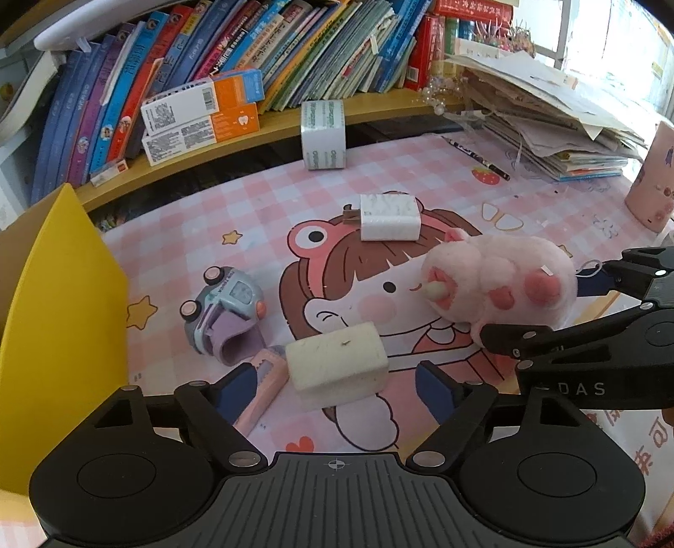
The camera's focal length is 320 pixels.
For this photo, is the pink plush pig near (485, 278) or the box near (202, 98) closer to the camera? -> The closer one is the pink plush pig.
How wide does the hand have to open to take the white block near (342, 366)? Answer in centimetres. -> Something like 5.1 cm.
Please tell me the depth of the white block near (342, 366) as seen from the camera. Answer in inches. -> Roughly 6.2 in.
